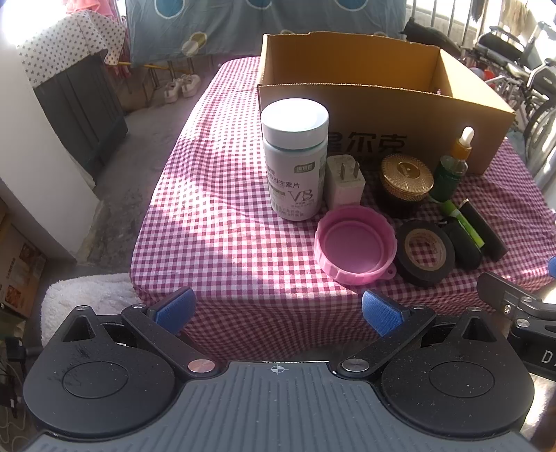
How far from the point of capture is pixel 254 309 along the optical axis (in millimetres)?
211

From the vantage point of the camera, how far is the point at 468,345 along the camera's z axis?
2.26 inches

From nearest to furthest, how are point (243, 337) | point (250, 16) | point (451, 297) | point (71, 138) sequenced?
point (451, 297), point (243, 337), point (71, 138), point (250, 16)

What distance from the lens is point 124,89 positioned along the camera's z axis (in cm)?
134.1

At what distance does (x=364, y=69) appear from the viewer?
34.1cm

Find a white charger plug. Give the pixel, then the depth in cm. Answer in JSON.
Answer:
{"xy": [345, 181], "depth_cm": 21.0}

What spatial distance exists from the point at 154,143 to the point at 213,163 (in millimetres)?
982

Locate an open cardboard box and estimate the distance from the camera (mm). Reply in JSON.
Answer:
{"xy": [400, 118], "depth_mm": 213}

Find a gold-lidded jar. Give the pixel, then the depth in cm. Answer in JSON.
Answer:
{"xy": [406, 179], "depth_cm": 21.2}

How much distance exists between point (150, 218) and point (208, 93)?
0.277 meters

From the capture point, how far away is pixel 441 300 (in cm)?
19.7

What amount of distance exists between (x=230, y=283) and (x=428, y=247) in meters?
0.180

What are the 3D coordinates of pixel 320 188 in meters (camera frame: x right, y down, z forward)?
(0.035, -0.035, 0.219)

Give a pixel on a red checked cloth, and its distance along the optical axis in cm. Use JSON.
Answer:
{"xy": [215, 209], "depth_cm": 25.2}

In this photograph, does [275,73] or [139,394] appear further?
[275,73]

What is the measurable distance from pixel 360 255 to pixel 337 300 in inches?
1.70

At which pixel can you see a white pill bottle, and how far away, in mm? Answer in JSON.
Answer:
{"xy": [294, 158], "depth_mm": 179}

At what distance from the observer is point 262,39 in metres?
1.216

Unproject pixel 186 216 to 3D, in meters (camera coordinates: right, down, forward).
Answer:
(-0.095, -0.013, 0.256)

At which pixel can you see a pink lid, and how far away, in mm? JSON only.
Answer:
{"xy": [355, 243], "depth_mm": 221}

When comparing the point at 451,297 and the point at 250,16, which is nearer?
the point at 451,297

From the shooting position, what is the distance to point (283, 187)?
20.8 centimetres

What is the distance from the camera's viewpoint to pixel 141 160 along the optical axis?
1.008m
